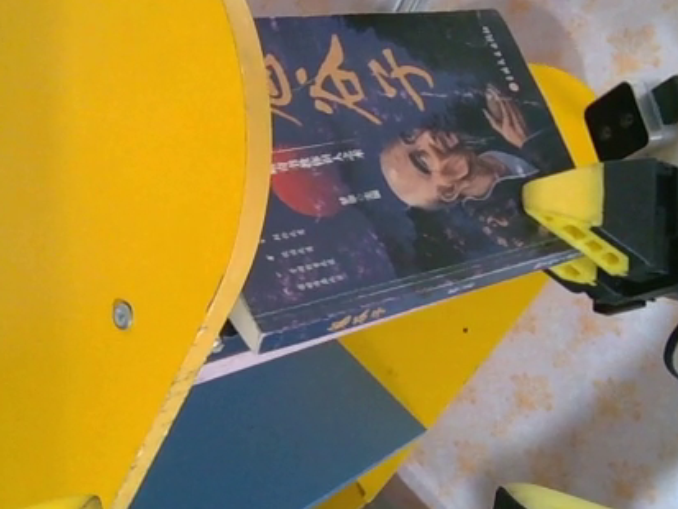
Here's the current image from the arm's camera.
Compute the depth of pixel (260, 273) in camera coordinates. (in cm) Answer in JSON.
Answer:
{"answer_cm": 25.5}
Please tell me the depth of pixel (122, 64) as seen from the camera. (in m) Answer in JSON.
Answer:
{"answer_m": 0.238}
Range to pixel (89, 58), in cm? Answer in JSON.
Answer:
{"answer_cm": 24.9}
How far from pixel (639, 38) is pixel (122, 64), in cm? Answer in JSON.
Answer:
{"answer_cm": 61.5}
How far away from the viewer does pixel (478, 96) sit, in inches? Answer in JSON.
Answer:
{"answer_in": 13.8}
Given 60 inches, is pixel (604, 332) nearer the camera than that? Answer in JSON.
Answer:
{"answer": true}
